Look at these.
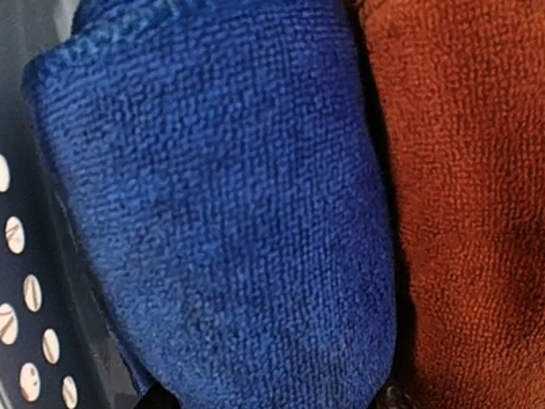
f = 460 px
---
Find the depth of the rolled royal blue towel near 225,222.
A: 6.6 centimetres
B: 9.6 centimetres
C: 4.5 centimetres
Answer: A
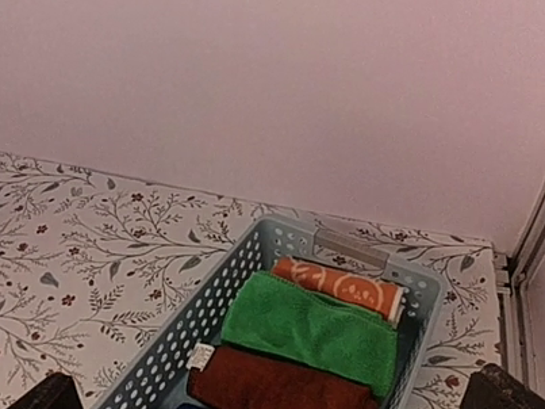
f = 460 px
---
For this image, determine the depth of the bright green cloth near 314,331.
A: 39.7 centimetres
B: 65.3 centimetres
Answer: A
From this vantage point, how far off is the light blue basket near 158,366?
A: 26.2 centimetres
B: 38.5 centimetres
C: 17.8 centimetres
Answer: B
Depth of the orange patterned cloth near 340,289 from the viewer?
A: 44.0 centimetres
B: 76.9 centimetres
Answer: A
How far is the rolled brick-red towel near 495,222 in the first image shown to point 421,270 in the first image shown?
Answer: 1.7 centimetres
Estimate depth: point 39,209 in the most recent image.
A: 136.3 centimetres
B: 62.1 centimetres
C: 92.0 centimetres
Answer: B
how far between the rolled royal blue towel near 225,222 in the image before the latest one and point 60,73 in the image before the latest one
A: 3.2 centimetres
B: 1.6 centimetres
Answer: A
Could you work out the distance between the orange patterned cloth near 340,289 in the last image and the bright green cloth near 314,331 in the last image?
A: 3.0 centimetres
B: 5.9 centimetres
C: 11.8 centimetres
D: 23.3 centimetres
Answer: B
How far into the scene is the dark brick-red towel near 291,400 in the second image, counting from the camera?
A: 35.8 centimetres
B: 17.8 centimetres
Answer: A
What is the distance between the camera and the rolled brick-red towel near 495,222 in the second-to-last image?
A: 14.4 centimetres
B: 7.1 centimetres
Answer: B
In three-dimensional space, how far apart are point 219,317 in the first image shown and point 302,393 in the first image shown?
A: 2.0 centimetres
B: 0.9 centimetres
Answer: A
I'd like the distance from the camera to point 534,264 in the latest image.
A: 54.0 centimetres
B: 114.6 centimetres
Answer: A
